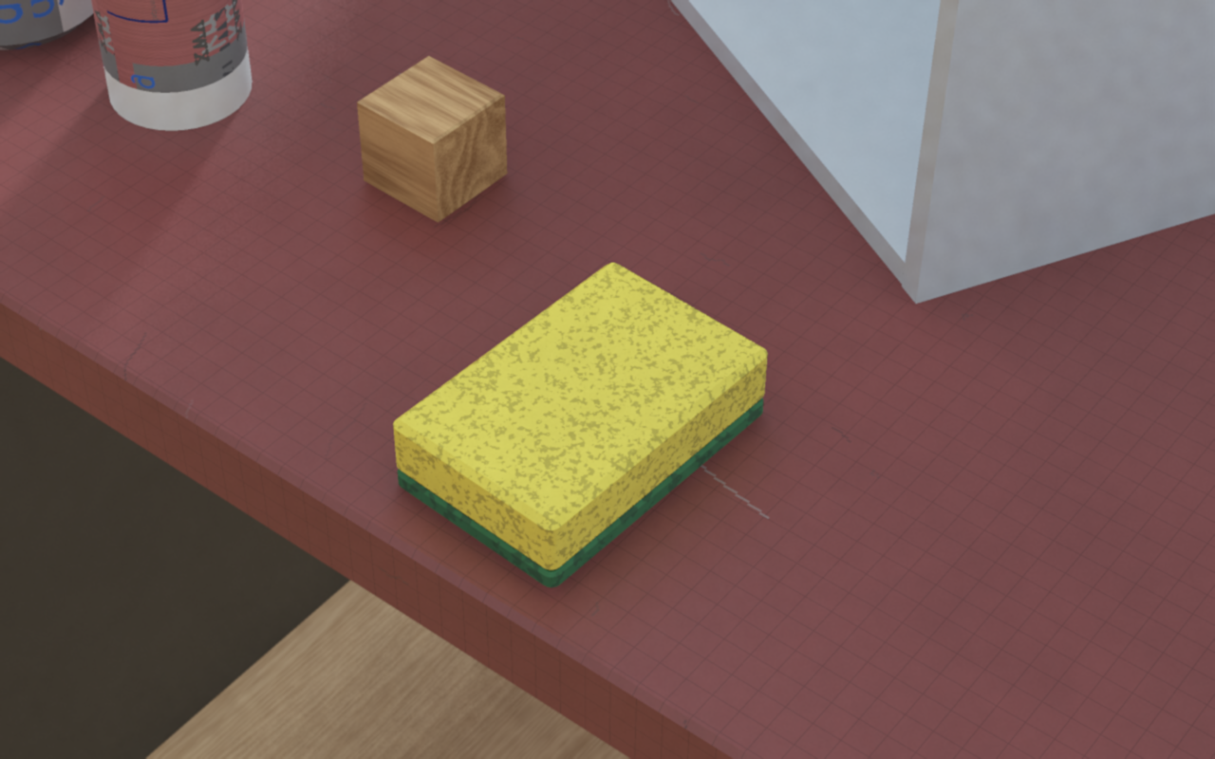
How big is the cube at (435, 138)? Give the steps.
True size ≈ 5.0 cm
Edge pixels: (364, 98), (501, 176)
Apparent size = √((501 − 364)² + (176 − 98)²) = 158 px
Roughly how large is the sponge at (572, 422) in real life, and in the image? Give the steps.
True size ≈ 9.2 cm
Edge pixels: (453, 523), (702, 313)
Apparent size = √((702 − 453)² + (523 − 313)²) = 326 px
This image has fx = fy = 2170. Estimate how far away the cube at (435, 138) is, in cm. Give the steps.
Distance = focal length × true size / apparent size = 2170 × 5.0 / 158 = 68.7 cm
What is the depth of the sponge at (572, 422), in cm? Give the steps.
Distance = focal length × true size / apparent size = 2170 × 9.2 / 326 = 61.2 cm
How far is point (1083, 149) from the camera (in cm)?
63.1
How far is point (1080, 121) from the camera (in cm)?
62.2
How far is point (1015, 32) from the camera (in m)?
0.588
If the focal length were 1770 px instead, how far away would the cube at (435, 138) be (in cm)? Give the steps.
Distance = focal length × true size / apparent size = 1770 × 5.0 / 158 = 56.0 cm
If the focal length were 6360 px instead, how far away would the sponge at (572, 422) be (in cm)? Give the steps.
Distance = focal length × true size / apparent size = 6360 × 9.2 / 326 = 179.5 cm
